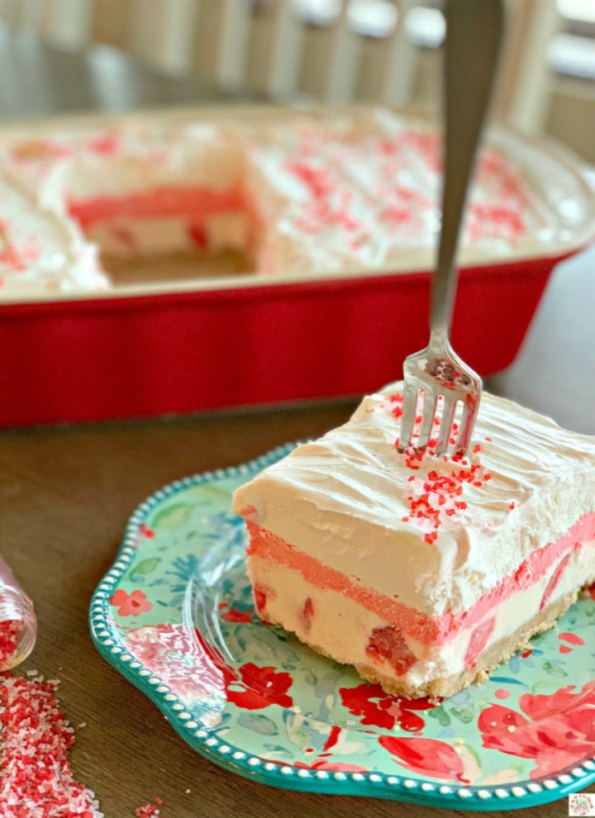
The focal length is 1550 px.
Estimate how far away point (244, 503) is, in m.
0.519
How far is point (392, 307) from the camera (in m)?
0.657
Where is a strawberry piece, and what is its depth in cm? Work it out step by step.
Position in the image: (391, 649)
Edge pixels: (372, 631), (410, 667)
Span in pixels = √((410 - 372)² + (667 - 631)²) = 52 px
True span ≈ 1.7 cm
Depth = focal length · true span / span in pixels = 1550 · 1.7 / 52 = 50.7 cm
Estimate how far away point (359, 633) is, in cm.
51.4
